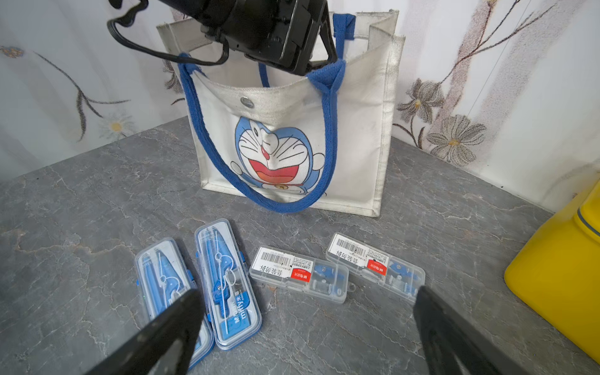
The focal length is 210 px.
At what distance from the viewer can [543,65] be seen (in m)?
0.30

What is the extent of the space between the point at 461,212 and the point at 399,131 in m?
0.24

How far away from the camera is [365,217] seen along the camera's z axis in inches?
13.79

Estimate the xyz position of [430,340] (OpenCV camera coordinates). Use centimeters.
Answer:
(5.1, 5.6, 8.4)

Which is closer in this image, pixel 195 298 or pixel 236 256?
pixel 195 298

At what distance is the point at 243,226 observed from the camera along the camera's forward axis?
13.63 inches

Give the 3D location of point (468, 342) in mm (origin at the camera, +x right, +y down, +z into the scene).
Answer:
(52, 44, 65)

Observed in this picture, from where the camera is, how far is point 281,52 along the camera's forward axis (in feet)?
0.62

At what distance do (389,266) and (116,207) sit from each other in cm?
45.1

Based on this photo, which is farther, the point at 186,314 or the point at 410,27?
the point at 410,27

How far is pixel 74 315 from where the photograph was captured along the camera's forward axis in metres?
0.27

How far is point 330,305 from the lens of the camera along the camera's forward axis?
0.866 feet

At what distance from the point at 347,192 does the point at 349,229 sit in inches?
2.19

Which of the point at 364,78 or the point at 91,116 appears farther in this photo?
the point at 91,116

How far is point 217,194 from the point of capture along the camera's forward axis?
0.39m

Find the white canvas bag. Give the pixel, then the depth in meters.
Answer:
(357, 145), 0.264 meters

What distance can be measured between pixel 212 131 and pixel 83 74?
1.373ft

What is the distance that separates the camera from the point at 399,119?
504 millimetres
